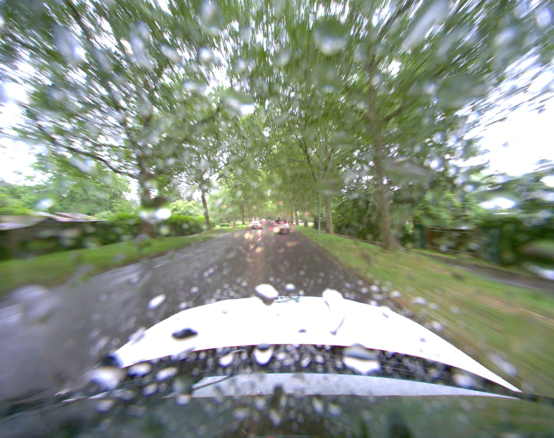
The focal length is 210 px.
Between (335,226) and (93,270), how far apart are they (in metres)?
35.3

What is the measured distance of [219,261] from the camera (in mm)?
7492

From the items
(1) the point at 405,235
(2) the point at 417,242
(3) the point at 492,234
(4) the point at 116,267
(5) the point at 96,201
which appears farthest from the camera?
(5) the point at 96,201

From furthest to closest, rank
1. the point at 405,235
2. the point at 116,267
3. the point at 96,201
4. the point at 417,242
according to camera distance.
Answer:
the point at 96,201, the point at 405,235, the point at 417,242, the point at 116,267

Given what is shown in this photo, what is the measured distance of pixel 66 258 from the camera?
7107 mm

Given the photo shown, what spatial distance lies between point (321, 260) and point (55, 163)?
19968mm

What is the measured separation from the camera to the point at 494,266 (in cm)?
968

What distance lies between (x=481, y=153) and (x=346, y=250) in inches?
264

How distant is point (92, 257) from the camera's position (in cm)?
730

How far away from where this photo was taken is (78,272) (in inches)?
224

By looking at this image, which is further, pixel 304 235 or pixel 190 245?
pixel 304 235

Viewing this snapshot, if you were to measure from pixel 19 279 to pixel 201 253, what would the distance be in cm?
537

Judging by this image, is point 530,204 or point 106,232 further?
point 106,232

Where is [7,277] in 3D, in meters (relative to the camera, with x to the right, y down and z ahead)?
(-6.30, 1.36, 4.78)

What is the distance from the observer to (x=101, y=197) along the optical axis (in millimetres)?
45599

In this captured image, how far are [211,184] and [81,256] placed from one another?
2623 cm

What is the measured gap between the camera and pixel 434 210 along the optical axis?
15.6 metres

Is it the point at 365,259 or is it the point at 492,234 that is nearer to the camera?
the point at 365,259

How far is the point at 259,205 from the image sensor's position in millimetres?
73299

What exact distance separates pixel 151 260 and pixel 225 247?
4046 mm

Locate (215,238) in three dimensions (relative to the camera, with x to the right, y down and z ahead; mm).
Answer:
(-5380, 1674, 17193)

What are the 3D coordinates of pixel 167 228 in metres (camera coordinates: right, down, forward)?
(-13.44, 1.23, 24.44)

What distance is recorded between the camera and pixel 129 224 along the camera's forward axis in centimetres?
2233
